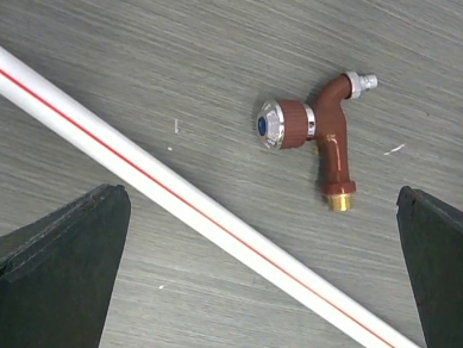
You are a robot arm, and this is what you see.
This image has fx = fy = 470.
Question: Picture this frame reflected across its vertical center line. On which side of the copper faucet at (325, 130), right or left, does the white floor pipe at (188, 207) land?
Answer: right

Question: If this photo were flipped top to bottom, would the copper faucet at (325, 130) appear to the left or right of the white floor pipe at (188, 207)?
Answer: right

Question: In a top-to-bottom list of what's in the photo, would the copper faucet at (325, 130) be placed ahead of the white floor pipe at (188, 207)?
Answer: yes

